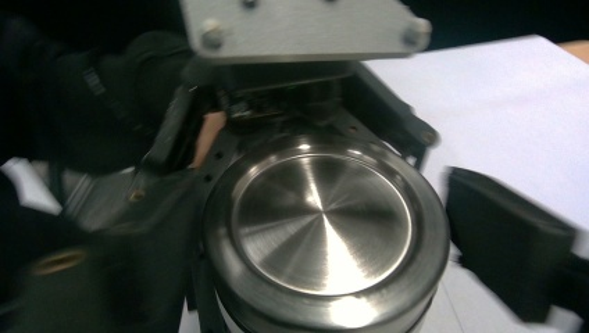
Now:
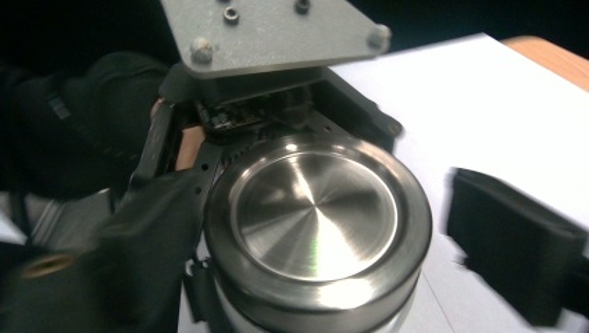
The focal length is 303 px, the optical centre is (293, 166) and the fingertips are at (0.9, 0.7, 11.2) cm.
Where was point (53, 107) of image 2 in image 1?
[89, 83]
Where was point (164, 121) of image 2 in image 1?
[183, 104]
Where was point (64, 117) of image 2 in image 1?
[99, 93]
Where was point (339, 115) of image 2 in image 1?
[369, 116]
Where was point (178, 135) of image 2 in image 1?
[199, 119]
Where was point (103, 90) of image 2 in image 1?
[139, 69]
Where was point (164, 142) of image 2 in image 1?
[181, 125]
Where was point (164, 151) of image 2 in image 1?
[180, 135]
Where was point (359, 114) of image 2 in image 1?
[390, 116]
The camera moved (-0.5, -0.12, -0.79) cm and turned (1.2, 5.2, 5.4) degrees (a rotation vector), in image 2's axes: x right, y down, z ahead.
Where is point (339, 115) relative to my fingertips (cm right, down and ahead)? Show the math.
Match in image 1: (369, 116)
Lens distortion: small
Without the rotation = (369, 116) rotated by (-1.2, -5.2, -5.4) degrees = (336, 118)
Disparity in x = 336 - 339 = -3 px, too small to triangulate
Depth by eye ~ 15.3 cm
Right of the camera = (x - centre x) * depth / focal length = (339 - 293) * 15.3 / 303 = 2.3 cm
Down from the camera = (y - centre y) * depth / focal length = (115 - 166) * 15.3 / 303 = -2.6 cm
Offset = (right, down, depth) - fingertips = (2.3, -2.6, 15.3) - (0.9, 0.7, 11.2) = (1.4, -3.3, 4.1) cm
Would the fingertips close on that exact spot? no
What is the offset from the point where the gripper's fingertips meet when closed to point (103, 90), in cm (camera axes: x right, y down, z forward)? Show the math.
Match in image 1: (139, 69)
Lens distortion: small
Without the rotation = (139, 69) rotated by (-1.2, -5.2, -5.4) degrees = (95, 88)
Disparity in x = 95 - 103 = -8 px, too small to triangulate
Depth by eye ~ 22.3 cm
Right of the camera ~ -14.2 cm
Down from the camera ~ -5.6 cm
Offset = (right, down, depth) - fingertips = (-14.2, -5.6, 22.3) - (0.9, 0.7, 11.2) = (-15.1, -6.3, 11.1) cm
Would the fingertips close on that exact spot? no
